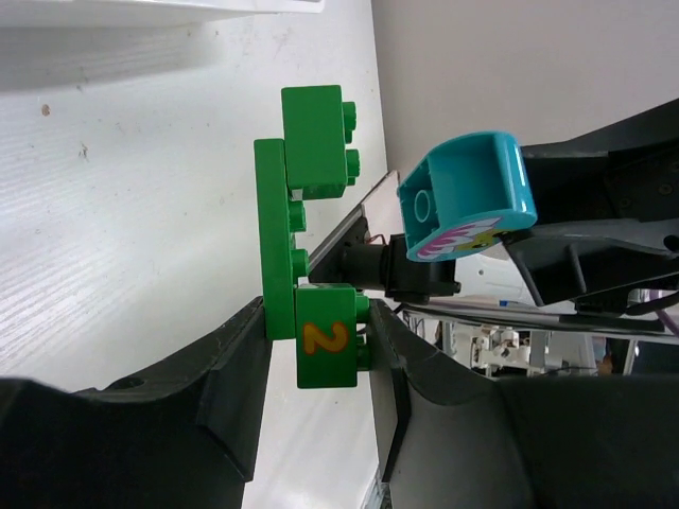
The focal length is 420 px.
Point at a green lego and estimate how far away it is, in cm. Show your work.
Position in the image: (319, 122)
Opposite edges: (317, 85), (324, 198)
Apparent size = sqrt((324 - 317)^2 + (198 - 85)^2) = 113 px
Actual size: about 3.6 cm
Distance = focal length * actual size / apparent size = 420 * 3.6 / 113 = 13.4 cm
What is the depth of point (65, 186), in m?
0.22
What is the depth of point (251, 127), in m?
0.37
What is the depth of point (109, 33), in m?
0.24
